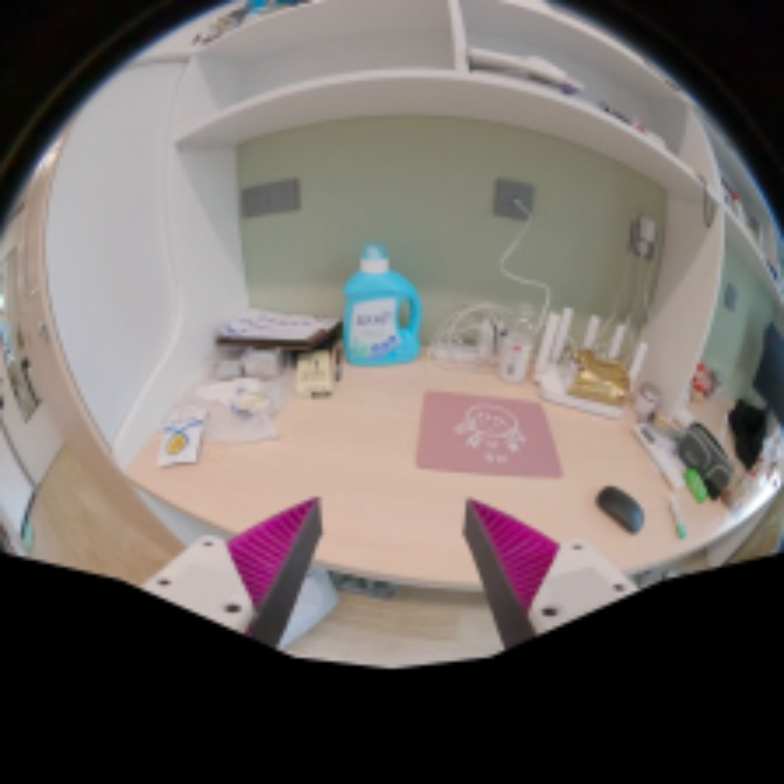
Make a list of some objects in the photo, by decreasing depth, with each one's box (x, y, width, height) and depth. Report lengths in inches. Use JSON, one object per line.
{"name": "white coiled cable", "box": [427, 200, 123, 171], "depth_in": 30.3}
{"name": "blue detergent bottle", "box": [343, 245, 77, 123], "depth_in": 26.5}
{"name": "beige small box", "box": [298, 350, 38, 49], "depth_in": 25.8}
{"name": "white wifi router", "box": [536, 308, 112, 112], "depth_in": 24.2}
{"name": "clear plastic bottle", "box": [497, 304, 39, 81], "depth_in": 24.0}
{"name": "gold pouch", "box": [567, 350, 63, 56], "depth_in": 21.8}
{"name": "pink mouse pad", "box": [416, 392, 148, 88], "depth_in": 21.6}
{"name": "clear plastic bag", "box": [178, 368, 116, 76], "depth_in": 20.8}
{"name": "white snack packet", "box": [158, 406, 48, 60], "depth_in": 19.4}
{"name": "black computer mouse", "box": [595, 486, 49, 46], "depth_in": 14.4}

